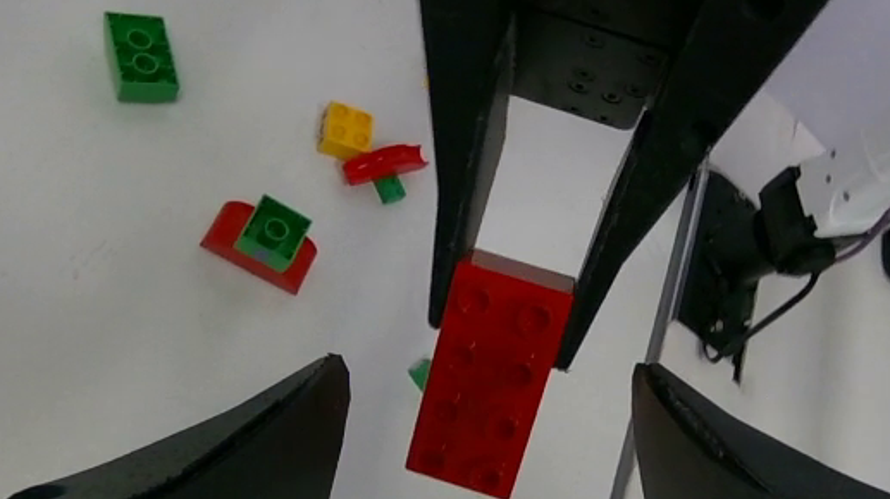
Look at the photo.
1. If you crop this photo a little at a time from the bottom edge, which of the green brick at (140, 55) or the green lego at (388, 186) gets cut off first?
the green lego
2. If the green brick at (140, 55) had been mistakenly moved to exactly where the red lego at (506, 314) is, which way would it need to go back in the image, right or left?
left
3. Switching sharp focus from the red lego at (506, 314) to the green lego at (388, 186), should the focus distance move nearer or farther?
farther
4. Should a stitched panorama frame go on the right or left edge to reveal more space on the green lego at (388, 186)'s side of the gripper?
left
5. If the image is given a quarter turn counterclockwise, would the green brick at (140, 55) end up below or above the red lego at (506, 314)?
below
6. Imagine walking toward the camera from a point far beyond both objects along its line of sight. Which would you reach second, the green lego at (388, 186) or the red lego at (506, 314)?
the red lego
